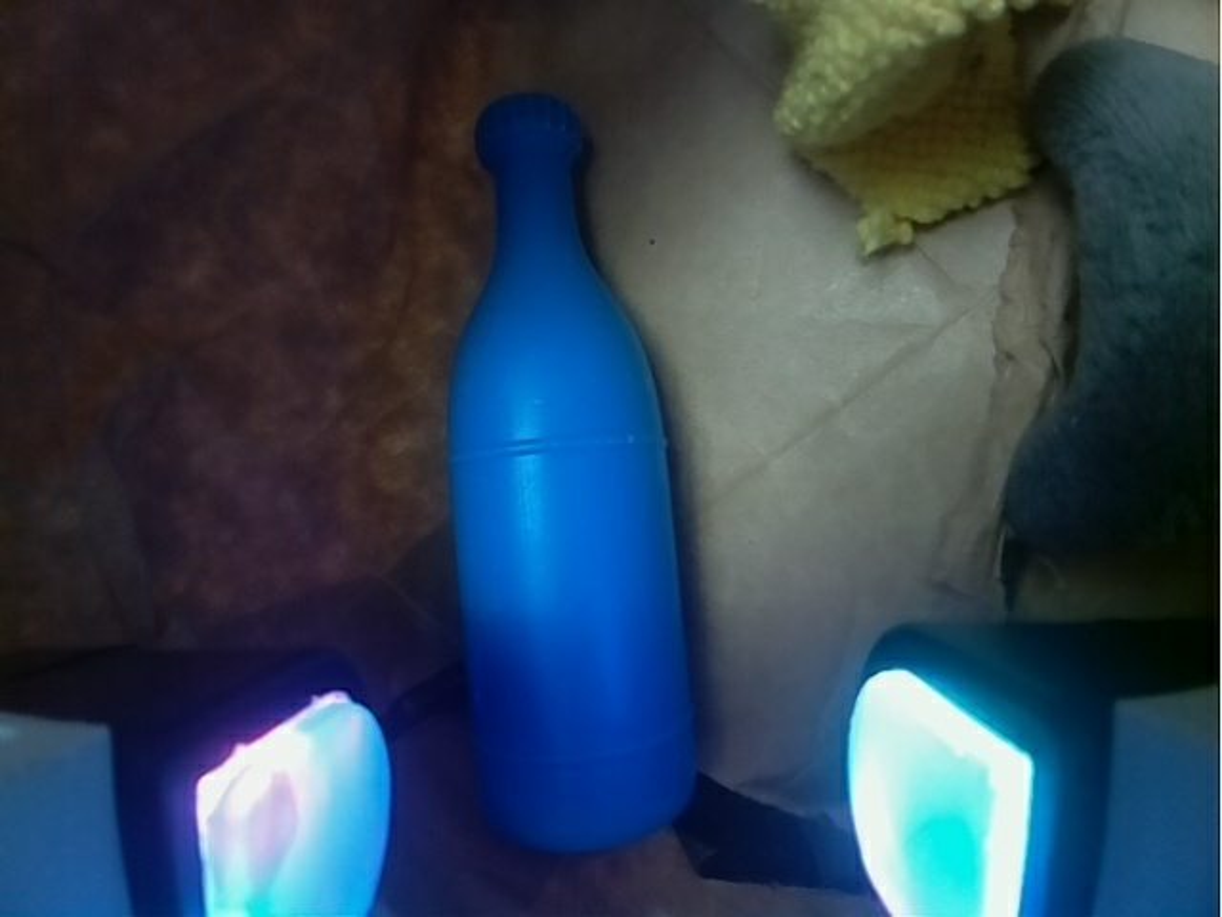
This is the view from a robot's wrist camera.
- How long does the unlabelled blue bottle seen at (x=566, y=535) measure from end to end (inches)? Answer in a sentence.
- The physical length of the unlabelled blue bottle seen at (x=566, y=535) comes to roughly 4.4 in.
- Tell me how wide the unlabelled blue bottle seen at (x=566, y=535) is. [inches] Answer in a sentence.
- The physical width of the unlabelled blue bottle seen at (x=566, y=535) comes out to 1.3 in.
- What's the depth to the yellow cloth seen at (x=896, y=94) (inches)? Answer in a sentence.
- The depth at the yellow cloth seen at (x=896, y=94) is 2.6 in.
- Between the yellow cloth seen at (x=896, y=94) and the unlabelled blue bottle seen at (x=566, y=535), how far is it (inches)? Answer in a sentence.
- The unlabelled blue bottle seen at (x=566, y=535) and the yellow cloth seen at (x=896, y=94) are 2.6 in apart.
